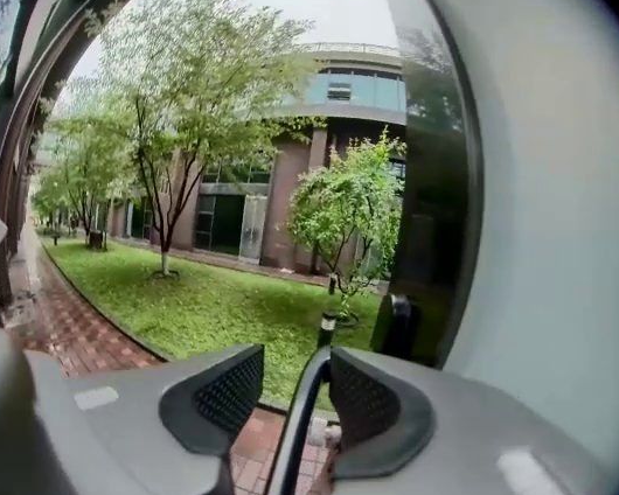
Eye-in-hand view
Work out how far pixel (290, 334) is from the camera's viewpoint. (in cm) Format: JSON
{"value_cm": 209.6}
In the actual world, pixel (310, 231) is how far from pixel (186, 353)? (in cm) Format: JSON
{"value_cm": 209.1}
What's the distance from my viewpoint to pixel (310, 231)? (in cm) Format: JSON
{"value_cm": 245.1}
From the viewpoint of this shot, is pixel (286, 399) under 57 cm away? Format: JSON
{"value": false}
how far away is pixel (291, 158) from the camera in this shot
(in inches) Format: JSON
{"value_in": 255.6}
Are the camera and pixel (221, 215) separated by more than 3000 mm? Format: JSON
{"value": true}
